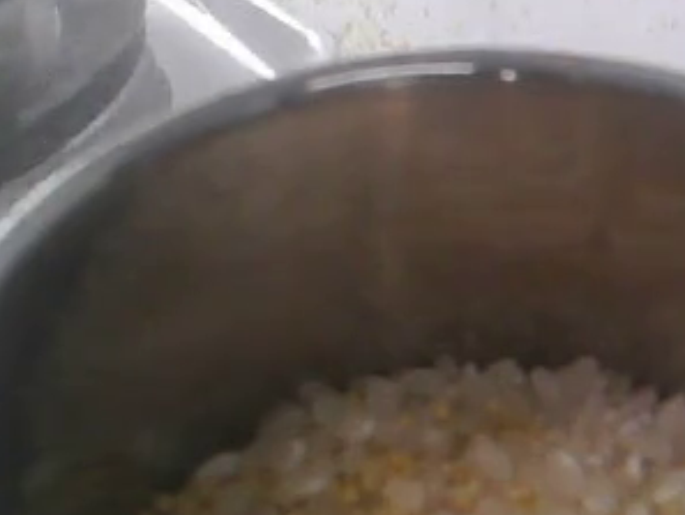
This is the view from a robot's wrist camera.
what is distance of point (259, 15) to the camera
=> approximately 343 mm
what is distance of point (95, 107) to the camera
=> approximately 310 mm
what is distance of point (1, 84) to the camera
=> approximately 281 mm
